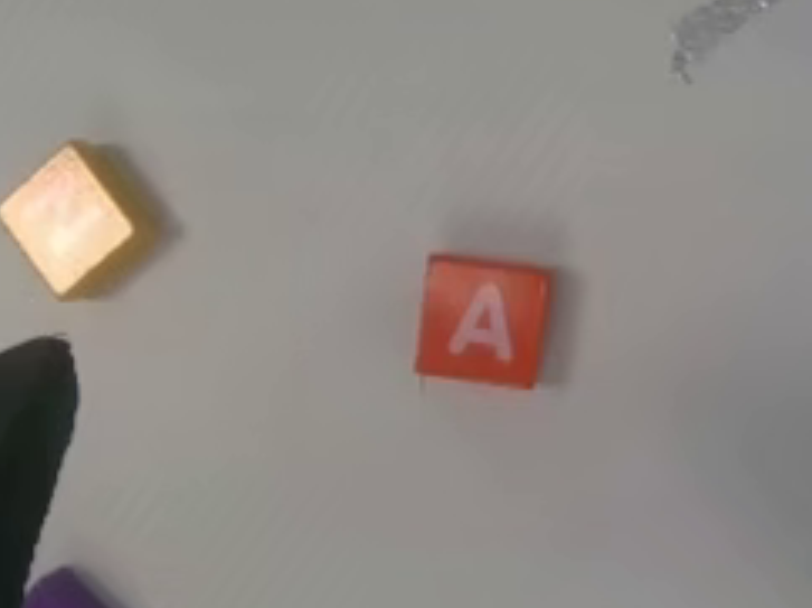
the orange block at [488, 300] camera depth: 26.5 cm
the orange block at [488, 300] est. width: 2.9 cm
